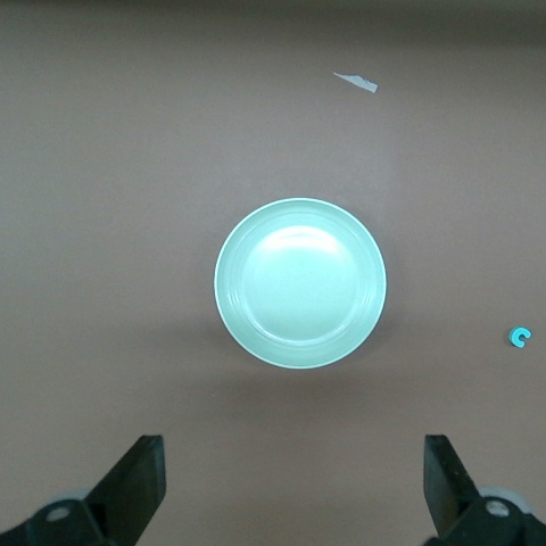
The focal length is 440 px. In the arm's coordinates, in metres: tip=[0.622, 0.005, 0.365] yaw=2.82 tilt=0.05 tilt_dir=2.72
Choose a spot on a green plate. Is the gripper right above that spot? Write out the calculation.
Green plate: pixel (300, 282)
Spot straight below the gripper: (300, 302)
Offset right in the image ≈ 0.002 m
Offset up in the image ≈ 0.023 m
Image right, in the arm's axes = (cos(yaw), sin(yaw)) = (cos(2.82), sin(2.82)) = (-0.949, 0.316)
Image up, in the arm's axes = (-sin(yaw), cos(yaw)) = (-0.316, -0.949)
Move = offset right * image right + offset up * image up = 0.002 * (-0.949, 0.316) + 0.023 * (-0.316, -0.949) = (-0.009, -0.021) m
Target = tip + move = (0.622, 0.005) + (-0.009, -0.021) = (0.613, -0.016) m
Length of the move = sqrt((-0.009)^2 + (-0.021)^2) = 0.023 m
Lined up (within 0.02 m)? 0.023 >= 0.02, so no
